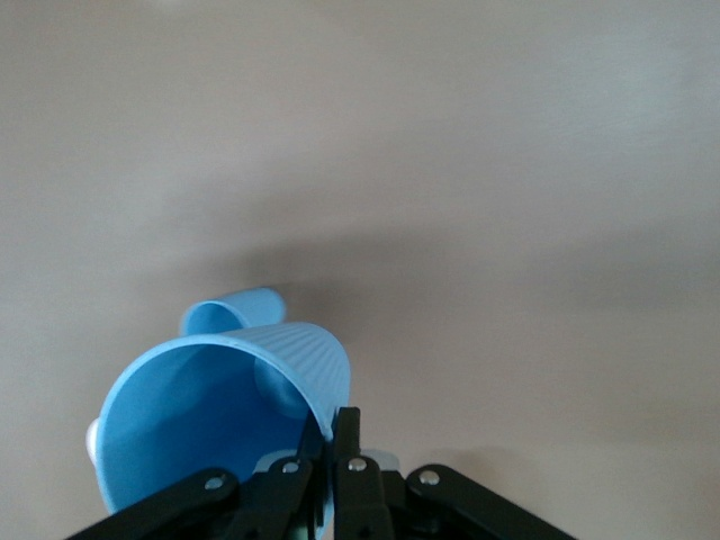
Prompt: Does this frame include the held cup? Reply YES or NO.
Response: YES.

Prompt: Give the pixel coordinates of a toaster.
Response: There isn't a toaster in this view.

